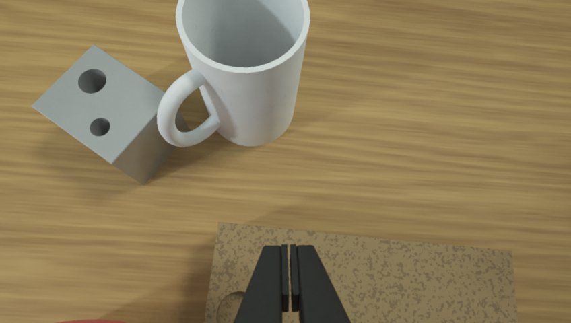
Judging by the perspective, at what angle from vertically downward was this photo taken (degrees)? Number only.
17

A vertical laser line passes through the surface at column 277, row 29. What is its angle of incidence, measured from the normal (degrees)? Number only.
90

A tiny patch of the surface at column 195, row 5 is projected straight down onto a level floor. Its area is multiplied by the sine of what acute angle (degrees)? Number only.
0

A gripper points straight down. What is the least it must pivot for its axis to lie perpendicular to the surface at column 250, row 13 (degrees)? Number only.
90

